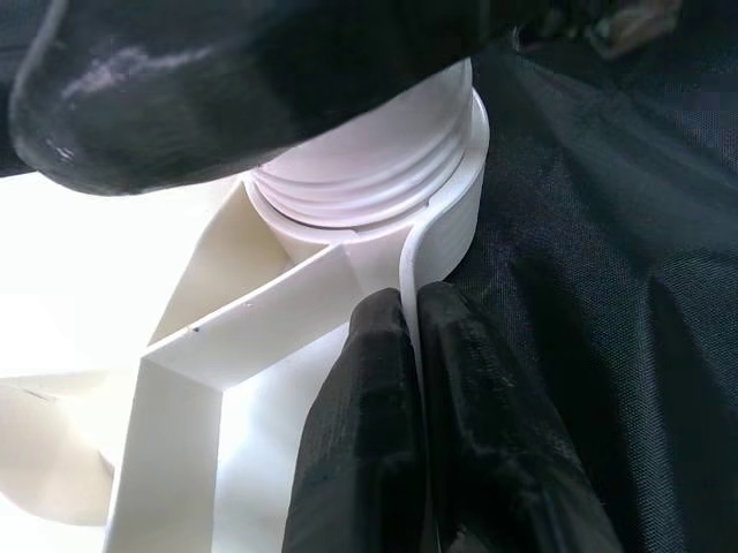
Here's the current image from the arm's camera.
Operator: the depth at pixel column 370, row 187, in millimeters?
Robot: Roughly 92 millimeters from the viewpoint.
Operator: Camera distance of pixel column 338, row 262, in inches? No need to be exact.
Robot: Maybe 4 inches.
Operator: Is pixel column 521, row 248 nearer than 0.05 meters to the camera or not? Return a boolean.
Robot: False
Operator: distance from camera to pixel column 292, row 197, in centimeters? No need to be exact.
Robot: Approximately 10 centimeters.
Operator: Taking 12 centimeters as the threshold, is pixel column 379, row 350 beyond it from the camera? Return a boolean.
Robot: False
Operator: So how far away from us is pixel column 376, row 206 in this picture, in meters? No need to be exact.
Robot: Roughly 0.10 meters.
